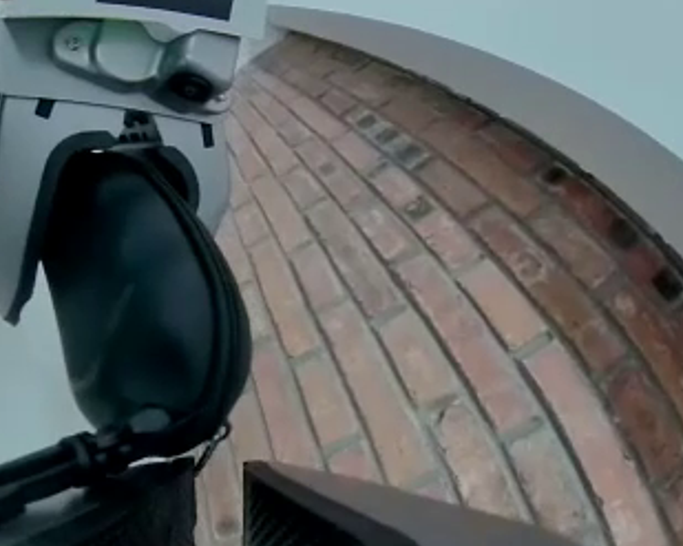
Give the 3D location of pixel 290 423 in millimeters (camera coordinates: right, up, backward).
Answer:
(-55, -187, -393)

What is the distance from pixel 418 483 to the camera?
322 millimetres

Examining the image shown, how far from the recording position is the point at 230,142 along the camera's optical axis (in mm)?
808

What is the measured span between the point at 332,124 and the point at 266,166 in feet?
0.53

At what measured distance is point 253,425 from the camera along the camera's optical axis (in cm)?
40.3

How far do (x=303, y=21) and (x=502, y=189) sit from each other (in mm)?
709

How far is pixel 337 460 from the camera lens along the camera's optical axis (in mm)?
355

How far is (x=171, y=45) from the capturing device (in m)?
0.10

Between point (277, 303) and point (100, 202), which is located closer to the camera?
point (100, 202)

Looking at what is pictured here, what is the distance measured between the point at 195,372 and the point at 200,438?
1.9cm

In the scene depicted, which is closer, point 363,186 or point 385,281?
point 385,281

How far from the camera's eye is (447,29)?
1.459 ft

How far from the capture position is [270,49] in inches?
41.27

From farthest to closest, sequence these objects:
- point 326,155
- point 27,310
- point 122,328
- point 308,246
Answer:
point 326,155, point 308,246, point 27,310, point 122,328

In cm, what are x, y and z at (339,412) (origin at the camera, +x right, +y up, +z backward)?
(0.4, -16.2, -38.4)

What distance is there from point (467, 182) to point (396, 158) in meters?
0.13

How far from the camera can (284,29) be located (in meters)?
1.04

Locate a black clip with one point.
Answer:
[14, 480]
